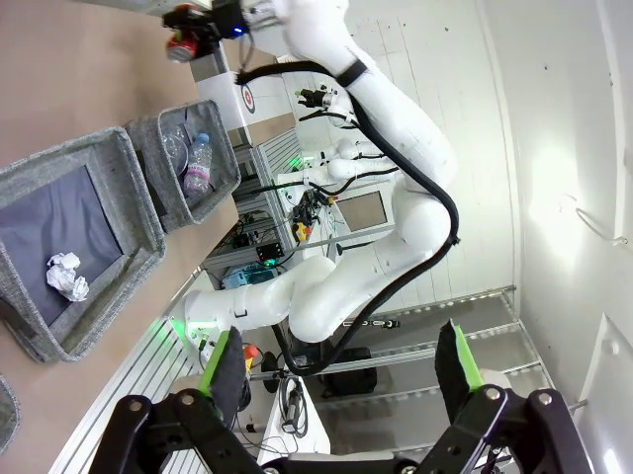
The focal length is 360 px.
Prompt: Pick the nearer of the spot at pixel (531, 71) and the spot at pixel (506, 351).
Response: It looks like the spot at pixel (531, 71) is nearer.

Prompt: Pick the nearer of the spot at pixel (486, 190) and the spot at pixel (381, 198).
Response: It looks like the spot at pixel (381, 198) is nearer.

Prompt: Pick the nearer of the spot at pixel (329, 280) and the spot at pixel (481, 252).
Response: It looks like the spot at pixel (329, 280) is nearer.

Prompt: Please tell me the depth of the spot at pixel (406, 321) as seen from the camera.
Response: The spot at pixel (406, 321) sits about 398 cm away.

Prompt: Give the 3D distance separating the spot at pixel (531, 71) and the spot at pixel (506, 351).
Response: Just about 257 cm.

